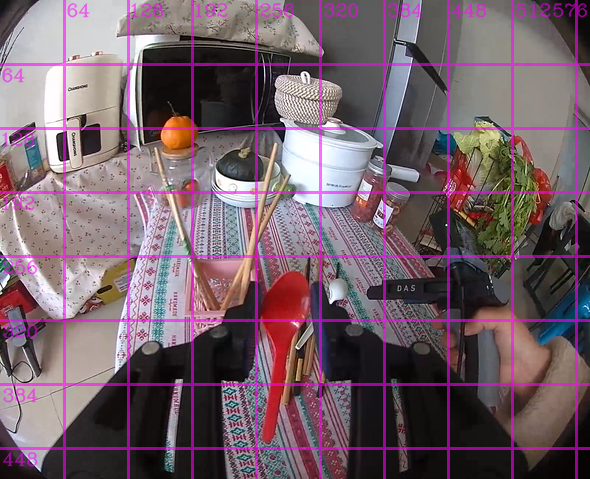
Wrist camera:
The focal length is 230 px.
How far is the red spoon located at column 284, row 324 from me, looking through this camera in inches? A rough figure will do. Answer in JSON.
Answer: {"answer_in": 4}
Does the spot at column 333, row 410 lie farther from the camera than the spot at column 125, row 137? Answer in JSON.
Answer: {"answer": false}
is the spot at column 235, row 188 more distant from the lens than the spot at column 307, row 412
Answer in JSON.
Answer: {"answer": true}
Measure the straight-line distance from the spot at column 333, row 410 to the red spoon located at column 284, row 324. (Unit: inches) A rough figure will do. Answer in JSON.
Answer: {"answer_in": 8}
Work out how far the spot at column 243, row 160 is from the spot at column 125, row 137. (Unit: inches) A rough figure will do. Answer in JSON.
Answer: {"answer_in": 14}
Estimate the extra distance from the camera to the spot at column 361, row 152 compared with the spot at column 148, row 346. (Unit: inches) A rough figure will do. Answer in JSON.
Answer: {"answer_in": 15}
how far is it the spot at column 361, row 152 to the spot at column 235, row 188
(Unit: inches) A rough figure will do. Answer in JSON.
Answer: {"answer_in": 11}
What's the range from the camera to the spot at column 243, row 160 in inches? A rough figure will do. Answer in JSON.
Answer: {"answer_in": 18}
